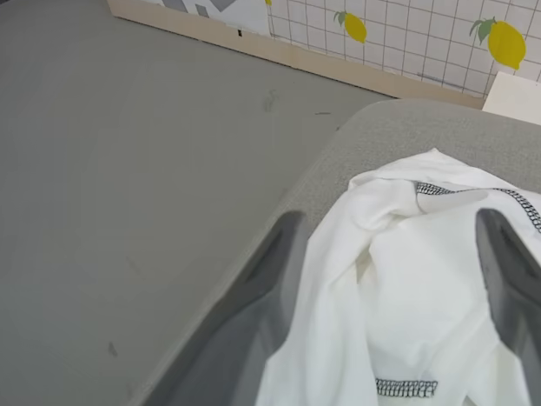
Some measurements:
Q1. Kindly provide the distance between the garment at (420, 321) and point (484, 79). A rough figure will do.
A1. Around 0.80 meters

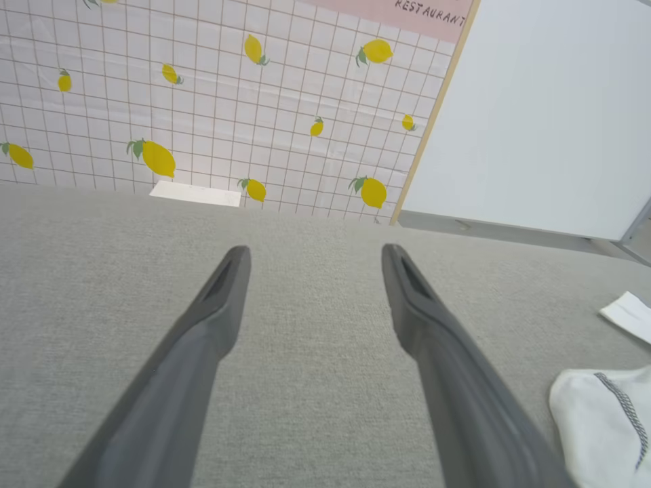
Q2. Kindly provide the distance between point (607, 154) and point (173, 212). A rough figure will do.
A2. Around 1.51 meters

